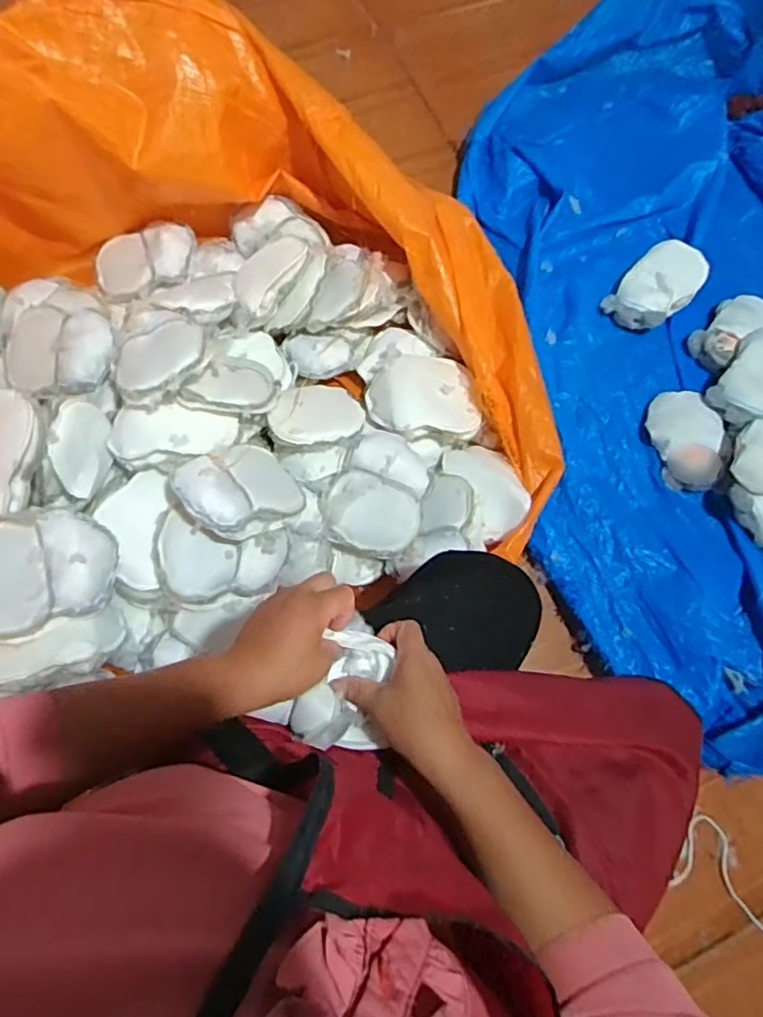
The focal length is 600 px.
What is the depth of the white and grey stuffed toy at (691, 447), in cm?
103.5
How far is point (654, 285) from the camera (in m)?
1.05
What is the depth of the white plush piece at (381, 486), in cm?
87.1
